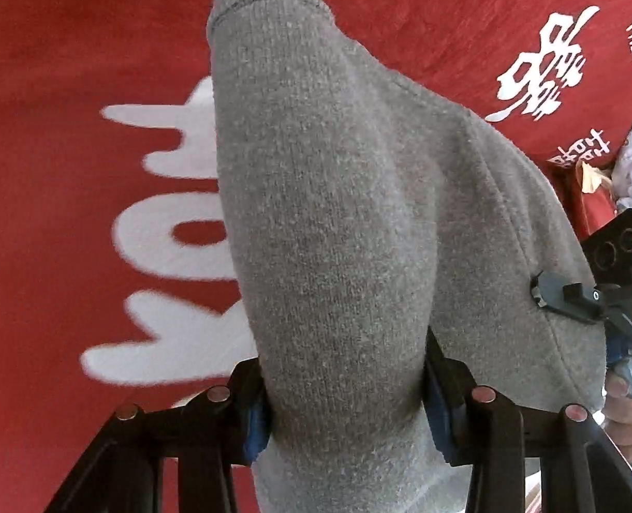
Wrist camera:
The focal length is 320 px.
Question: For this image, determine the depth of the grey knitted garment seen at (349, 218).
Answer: 3.2 inches.

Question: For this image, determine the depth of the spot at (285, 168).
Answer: 3.2 inches.

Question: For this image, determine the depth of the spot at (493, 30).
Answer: 6.9 inches.

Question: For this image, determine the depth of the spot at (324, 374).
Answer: 3.2 inches.

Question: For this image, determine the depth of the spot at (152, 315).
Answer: 7.1 inches.

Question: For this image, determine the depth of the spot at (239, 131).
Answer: 3.2 inches.

